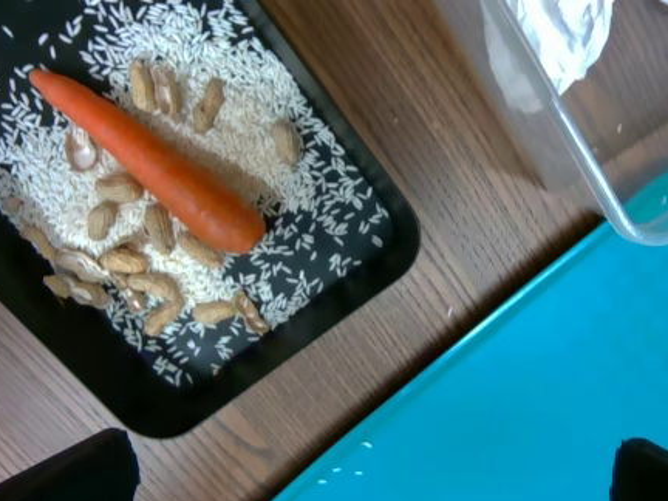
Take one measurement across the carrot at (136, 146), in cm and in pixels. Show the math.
Physical size: about 12.9 cm
Edges: (53, 73), (252, 246)
Size in the image = sqrt((252 - 53)^2 + (246 - 73)^2) = 264 px
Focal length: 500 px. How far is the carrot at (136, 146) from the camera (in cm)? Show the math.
Depth = focal length * physical size / size in the image = 500 * 12.9 / 264 = 24.4 cm
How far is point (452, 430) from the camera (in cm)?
31.5
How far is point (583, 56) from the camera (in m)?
0.249
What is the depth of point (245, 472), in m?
0.319
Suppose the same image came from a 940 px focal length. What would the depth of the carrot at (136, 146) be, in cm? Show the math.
Depth = focal length * physical size / size in the image = 940 * 12.9 / 264 = 45.9 cm
